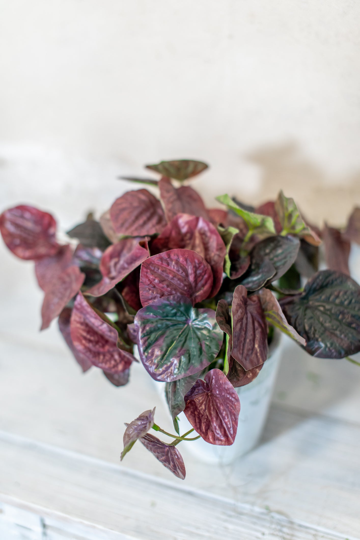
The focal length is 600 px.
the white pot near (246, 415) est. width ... 10.3 cm
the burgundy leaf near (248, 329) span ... 5.8 cm
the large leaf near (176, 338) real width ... 6.0 cm
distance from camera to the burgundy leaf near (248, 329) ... 41.7 cm
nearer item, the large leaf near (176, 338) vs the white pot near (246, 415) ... the large leaf
